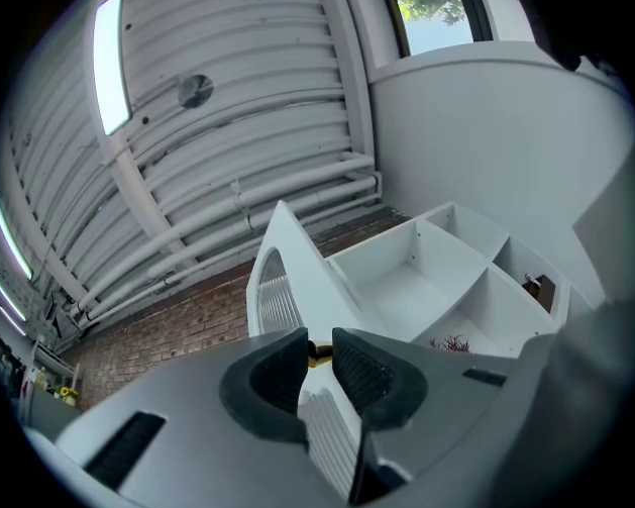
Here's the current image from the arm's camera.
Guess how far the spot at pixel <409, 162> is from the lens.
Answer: ~89.8 cm
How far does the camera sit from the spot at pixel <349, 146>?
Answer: ~125.2 cm
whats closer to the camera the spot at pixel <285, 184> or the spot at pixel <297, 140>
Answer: the spot at pixel <285, 184>
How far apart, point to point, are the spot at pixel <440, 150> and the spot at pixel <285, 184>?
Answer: ~95.9 cm
